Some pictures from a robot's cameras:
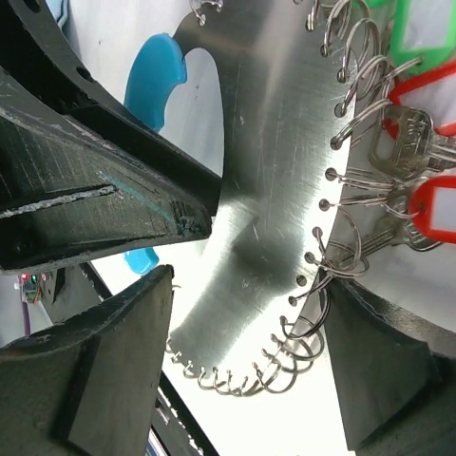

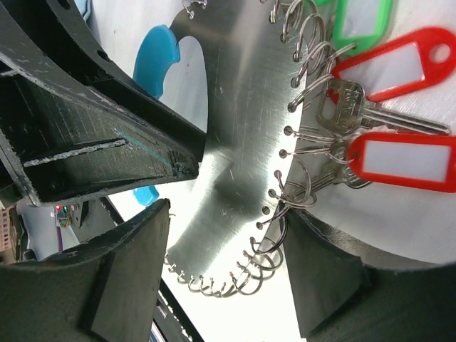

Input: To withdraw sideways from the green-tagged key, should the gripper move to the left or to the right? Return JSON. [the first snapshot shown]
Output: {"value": "left"}
